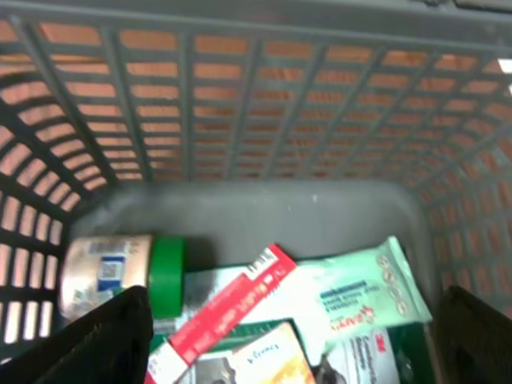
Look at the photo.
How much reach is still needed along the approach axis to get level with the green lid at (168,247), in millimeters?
172mm

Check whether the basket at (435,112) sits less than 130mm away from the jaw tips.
no

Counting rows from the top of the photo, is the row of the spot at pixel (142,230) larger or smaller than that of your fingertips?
smaller

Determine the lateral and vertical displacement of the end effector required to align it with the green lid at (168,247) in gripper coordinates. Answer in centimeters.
left: 9.7cm; down: 11.4cm

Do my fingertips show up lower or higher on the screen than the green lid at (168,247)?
lower

